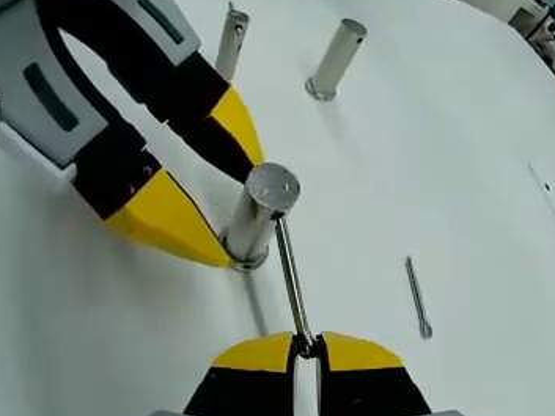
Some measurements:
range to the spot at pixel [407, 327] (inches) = 6.9
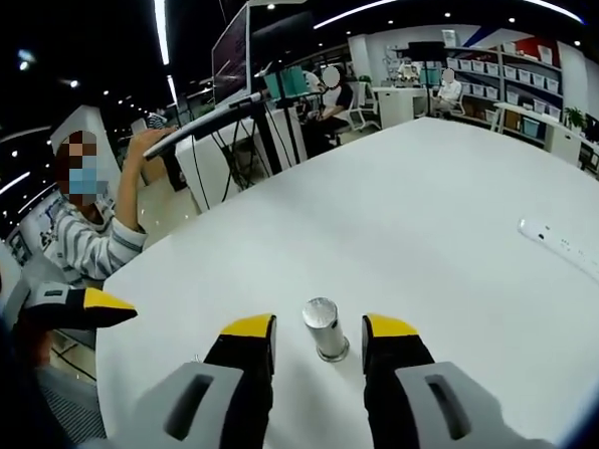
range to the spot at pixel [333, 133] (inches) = 79.7
